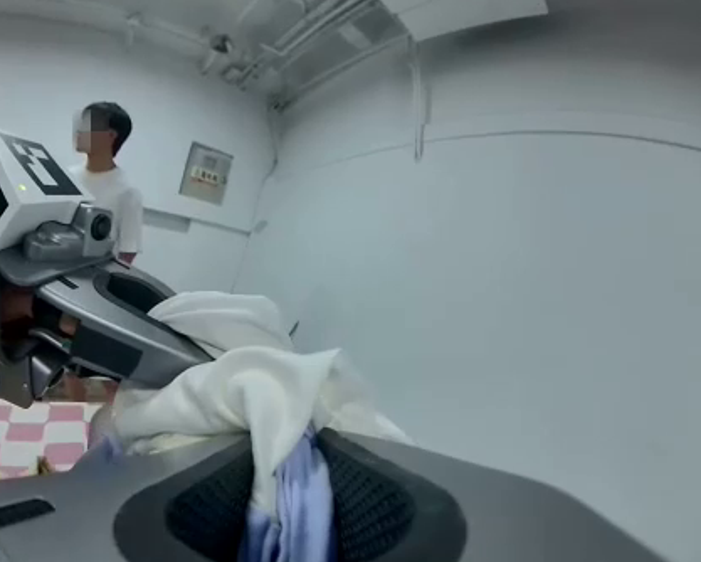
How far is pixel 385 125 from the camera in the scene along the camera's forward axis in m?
1.717

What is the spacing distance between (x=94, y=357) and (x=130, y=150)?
2632 millimetres

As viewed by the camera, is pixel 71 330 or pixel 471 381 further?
pixel 471 381

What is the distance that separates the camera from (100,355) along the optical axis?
0.080 m

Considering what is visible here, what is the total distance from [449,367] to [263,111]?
297.3 centimetres

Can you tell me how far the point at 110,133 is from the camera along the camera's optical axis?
0.629 metres

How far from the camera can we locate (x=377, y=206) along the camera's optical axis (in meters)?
1.676

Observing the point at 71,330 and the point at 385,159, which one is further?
the point at 385,159

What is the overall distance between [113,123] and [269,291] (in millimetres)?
1848

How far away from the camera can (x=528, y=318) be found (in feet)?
3.456

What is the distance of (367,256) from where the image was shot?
5.504 feet

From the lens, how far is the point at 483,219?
4.107ft

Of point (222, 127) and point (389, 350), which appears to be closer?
point (389, 350)

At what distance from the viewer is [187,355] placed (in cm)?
10.5

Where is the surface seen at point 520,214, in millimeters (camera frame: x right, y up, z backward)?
(812, 321, -1137)

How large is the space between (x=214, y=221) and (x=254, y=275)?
0.702 m

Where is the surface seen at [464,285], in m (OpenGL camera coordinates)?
(0.577, -0.015, -1.270)

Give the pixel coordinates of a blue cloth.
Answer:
(278, 559)
